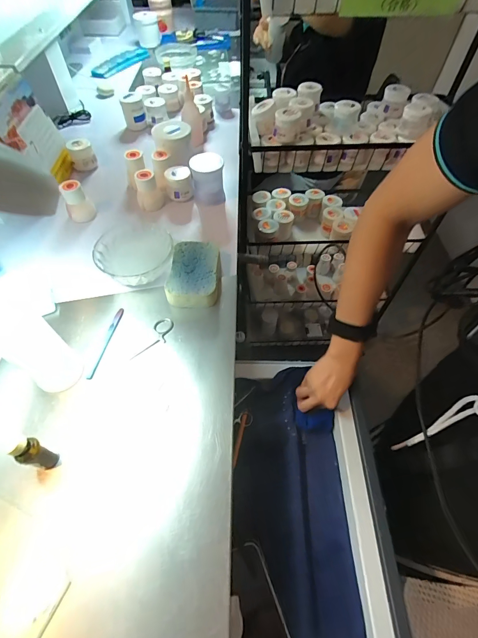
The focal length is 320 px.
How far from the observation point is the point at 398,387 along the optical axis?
48.94 inches

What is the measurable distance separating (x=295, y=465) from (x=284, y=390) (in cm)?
12.1

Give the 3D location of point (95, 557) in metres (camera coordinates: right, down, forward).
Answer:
(-0.143, 0.236, 0.318)

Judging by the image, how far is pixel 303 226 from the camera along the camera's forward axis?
0.990 meters

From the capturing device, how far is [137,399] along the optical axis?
416 mm

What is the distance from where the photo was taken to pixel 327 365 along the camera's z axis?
1.597ft

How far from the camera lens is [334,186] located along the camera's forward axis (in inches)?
47.73

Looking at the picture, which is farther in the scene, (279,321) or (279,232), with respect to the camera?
(279,321)

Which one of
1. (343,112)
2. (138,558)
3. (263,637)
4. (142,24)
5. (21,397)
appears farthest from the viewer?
(142,24)

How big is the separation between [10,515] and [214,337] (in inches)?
12.10

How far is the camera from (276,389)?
0.568 meters

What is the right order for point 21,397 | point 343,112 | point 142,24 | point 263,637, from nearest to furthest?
point 21,397 < point 343,112 < point 263,637 < point 142,24

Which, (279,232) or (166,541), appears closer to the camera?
(166,541)

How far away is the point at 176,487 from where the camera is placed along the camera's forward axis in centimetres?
35.3

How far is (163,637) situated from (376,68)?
1.440 m

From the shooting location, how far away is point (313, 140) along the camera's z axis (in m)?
0.660

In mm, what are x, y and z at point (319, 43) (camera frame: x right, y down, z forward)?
(247, -840, 973)

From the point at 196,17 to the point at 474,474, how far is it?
155.3 centimetres

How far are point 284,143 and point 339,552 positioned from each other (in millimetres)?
712

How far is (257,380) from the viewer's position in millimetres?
579

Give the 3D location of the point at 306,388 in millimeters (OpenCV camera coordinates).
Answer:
(110, 114, 524)

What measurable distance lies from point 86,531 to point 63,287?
0.424 metres

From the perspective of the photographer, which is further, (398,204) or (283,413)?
(283,413)
